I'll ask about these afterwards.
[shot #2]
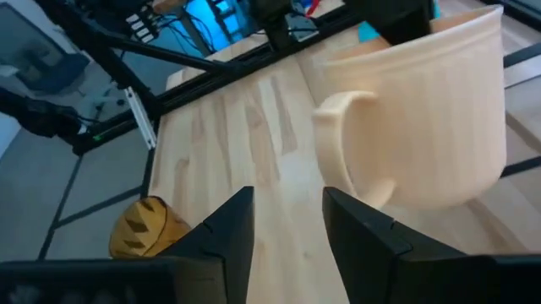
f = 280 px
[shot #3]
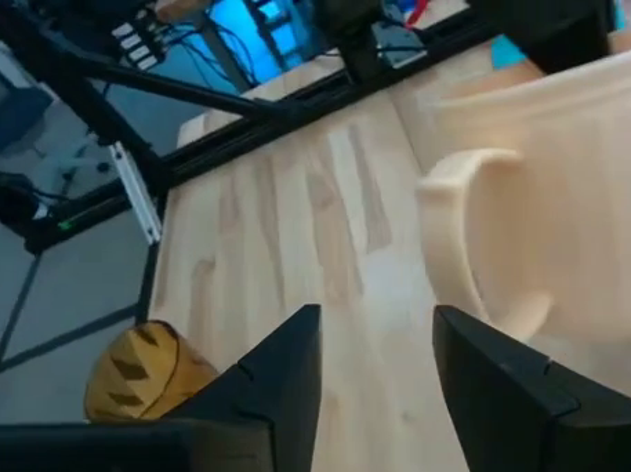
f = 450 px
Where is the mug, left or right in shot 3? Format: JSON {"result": "right"}
